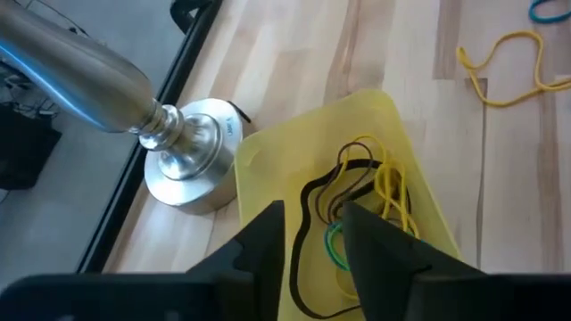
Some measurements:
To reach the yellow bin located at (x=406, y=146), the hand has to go right.
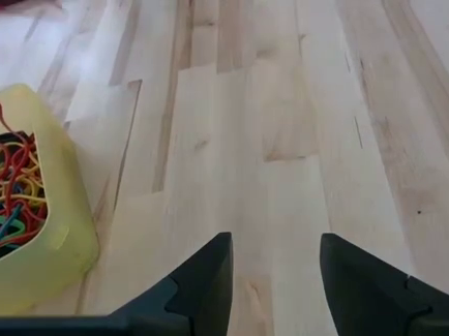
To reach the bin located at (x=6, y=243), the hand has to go left.
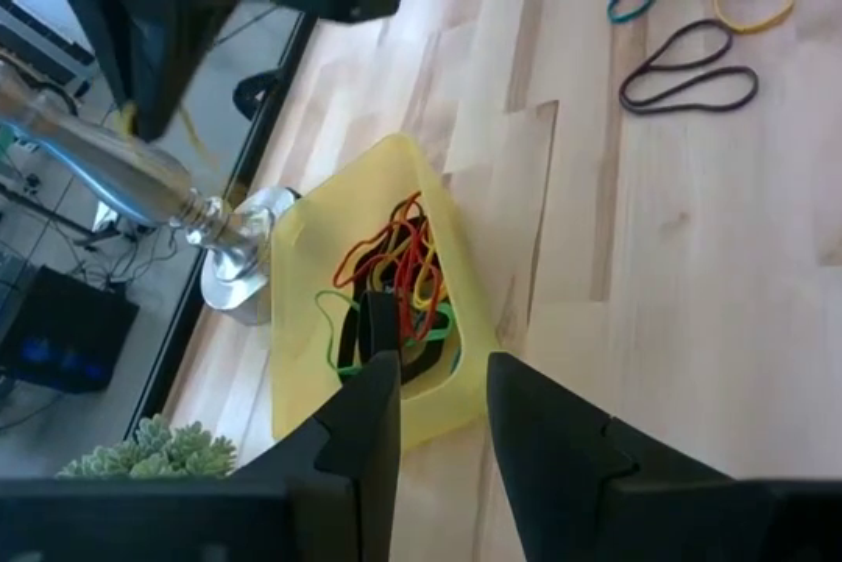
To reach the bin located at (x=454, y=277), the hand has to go right.
